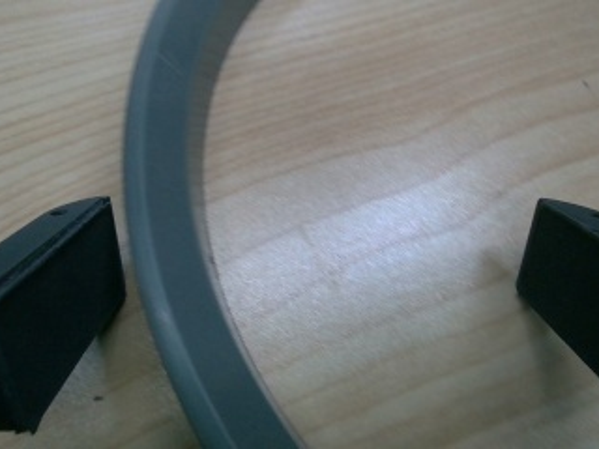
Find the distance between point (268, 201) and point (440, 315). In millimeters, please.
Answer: 50
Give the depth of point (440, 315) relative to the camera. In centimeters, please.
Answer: 9.5
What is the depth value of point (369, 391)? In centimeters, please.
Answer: 8.8
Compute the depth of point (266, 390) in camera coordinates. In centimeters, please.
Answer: 8.7
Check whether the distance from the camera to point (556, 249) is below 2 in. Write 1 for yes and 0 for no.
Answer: 0
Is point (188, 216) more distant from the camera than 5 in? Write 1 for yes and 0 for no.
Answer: 0
